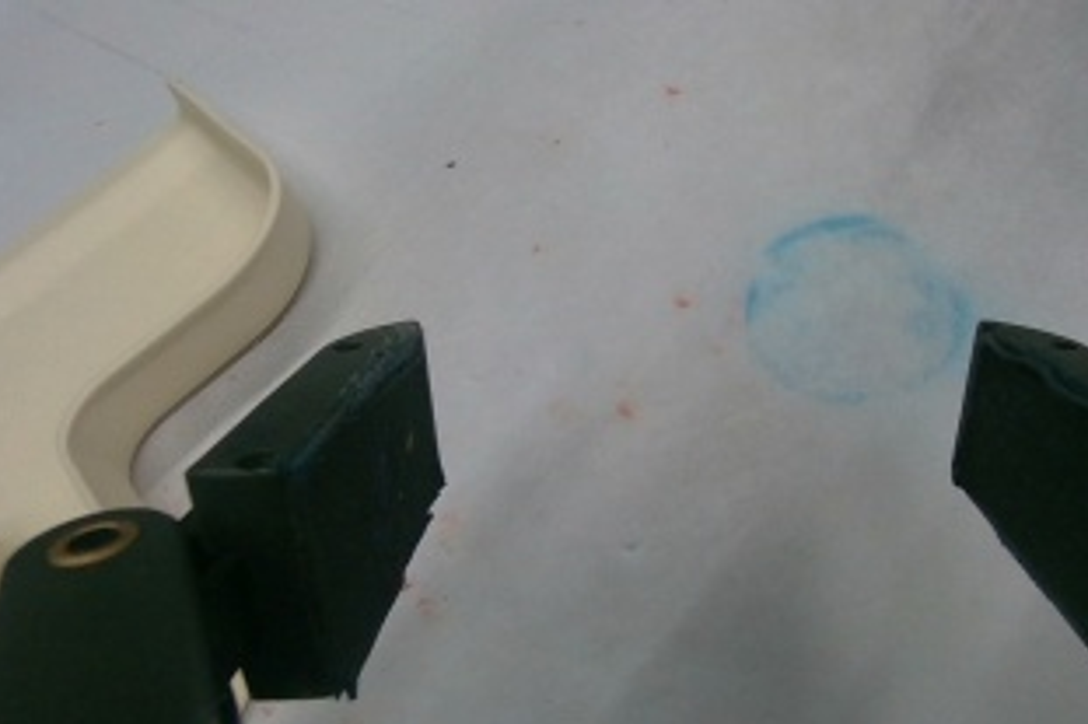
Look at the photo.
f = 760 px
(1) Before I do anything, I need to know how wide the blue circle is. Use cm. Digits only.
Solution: 4.4
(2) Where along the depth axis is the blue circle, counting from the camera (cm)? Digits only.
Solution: 16.2
